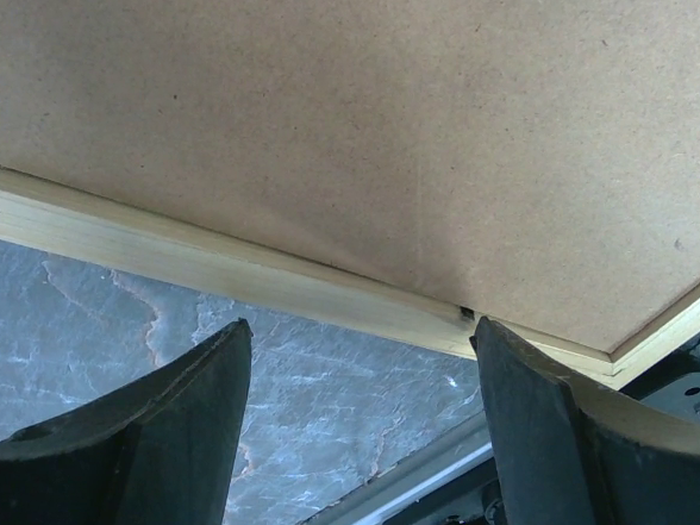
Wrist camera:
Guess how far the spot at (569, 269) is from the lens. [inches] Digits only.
5.7
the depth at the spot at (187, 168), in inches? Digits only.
4.7
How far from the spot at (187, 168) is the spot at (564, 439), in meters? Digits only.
0.095
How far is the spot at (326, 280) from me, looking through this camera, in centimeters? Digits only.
13.9
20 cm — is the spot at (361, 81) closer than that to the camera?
Yes.
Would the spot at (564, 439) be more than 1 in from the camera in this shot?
Yes.
